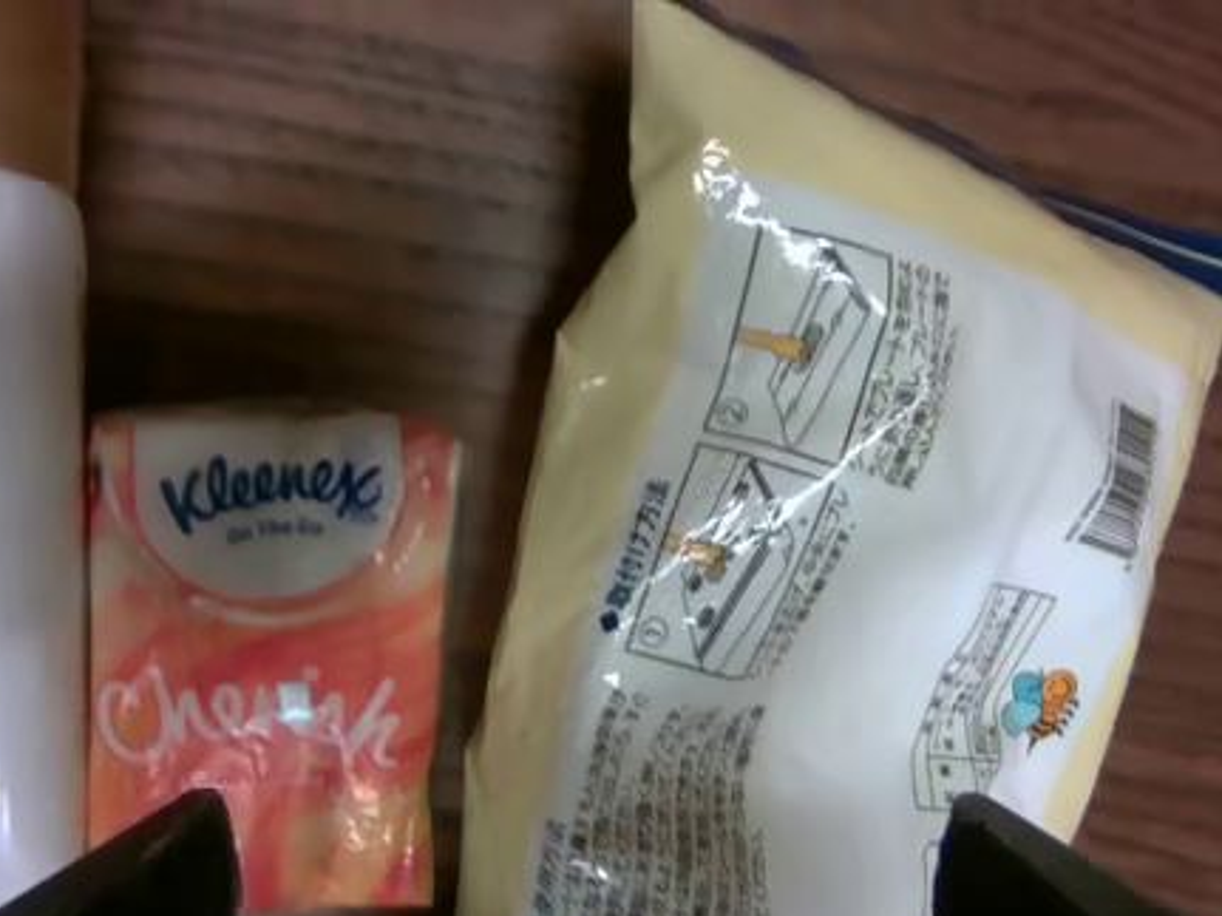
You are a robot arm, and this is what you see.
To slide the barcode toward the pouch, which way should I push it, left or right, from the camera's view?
left
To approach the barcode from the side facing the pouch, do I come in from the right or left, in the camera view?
left
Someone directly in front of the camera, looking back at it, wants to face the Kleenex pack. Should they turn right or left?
right
